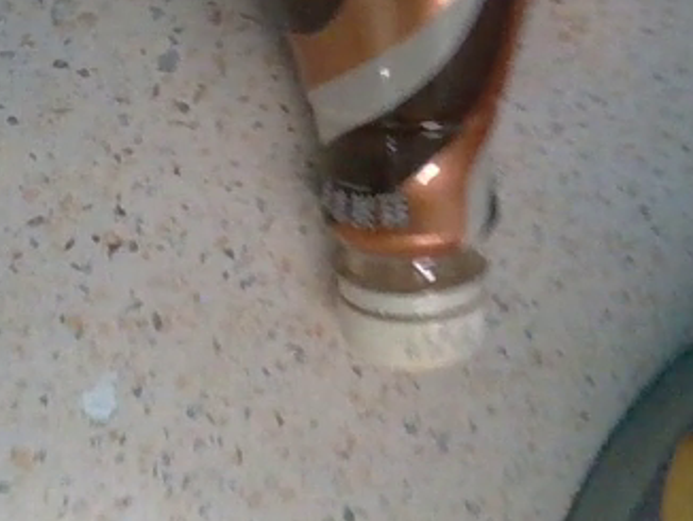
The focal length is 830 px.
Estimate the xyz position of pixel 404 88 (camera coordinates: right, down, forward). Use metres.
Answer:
(0.011, -0.031, 0.150)

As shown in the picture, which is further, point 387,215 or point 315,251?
point 315,251

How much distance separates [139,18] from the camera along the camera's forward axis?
0.524ft

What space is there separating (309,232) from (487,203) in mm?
41

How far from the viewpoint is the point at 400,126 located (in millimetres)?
154

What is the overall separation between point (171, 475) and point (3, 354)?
47mm

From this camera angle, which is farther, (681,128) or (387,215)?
(681,128)

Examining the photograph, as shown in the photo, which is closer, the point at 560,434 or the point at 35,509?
the point at 35,509

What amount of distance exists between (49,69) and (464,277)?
9.3 cm

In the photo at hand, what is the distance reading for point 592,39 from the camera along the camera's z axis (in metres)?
0.230

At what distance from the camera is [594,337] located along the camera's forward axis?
249 millimetres

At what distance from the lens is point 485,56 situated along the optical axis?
0.492 feet

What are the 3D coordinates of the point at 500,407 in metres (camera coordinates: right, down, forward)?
(0.041, 0.039, 0.232)

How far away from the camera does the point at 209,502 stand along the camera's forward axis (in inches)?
7.38

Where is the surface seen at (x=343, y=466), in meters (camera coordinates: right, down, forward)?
(-0.001, 0.049, 0.206)

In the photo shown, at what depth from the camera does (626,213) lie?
24.8 cm

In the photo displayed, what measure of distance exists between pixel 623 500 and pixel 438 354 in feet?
0.341

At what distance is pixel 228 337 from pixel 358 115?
59 mm

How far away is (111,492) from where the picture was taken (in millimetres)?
174

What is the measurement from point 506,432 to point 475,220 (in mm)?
86

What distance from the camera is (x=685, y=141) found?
0.846 feet

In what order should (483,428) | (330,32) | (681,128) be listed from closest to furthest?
1. (330,32)
2. (483,428)
3. (681,128)

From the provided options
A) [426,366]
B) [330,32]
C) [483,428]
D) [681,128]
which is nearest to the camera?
[330,32]
